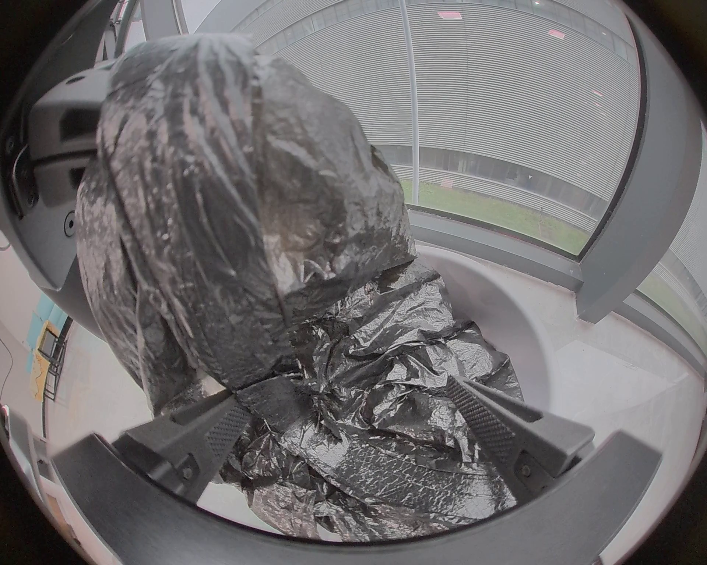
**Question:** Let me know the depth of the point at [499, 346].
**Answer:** 14.1 centimeters.

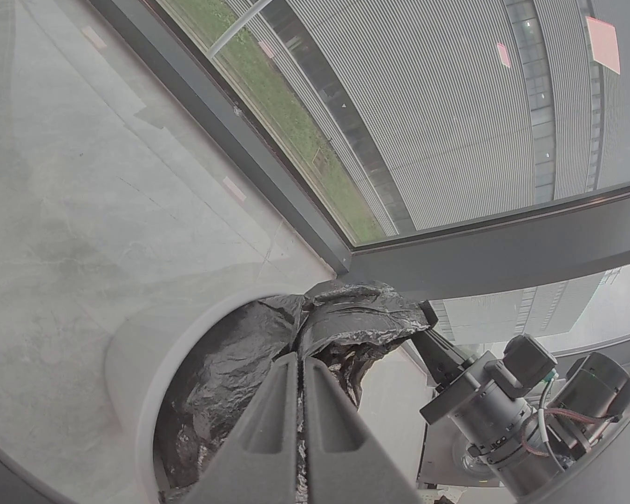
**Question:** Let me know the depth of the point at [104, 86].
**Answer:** 23.8 centimeters.

